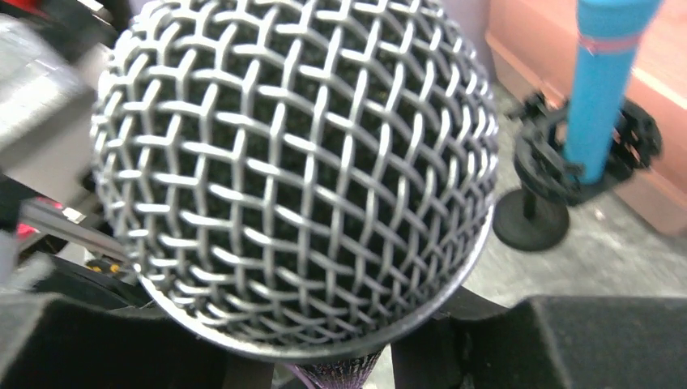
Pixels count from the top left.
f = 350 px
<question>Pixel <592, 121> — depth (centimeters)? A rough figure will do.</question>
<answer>Pixel <592, 121> sits about 26 centimeters away.</answer>
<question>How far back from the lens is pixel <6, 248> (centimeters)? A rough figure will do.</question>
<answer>It's 22 centimeters away.</answer>
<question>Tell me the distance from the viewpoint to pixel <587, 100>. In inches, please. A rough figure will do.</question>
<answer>The camera is 10 inches from pixel <587, 100>.</answer>
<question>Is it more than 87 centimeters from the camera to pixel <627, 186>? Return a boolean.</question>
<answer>false</answer>
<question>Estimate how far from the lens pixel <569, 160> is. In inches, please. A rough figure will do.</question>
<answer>Roughly 12 inches.</answer>
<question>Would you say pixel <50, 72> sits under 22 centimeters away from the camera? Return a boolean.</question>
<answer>true</answer>
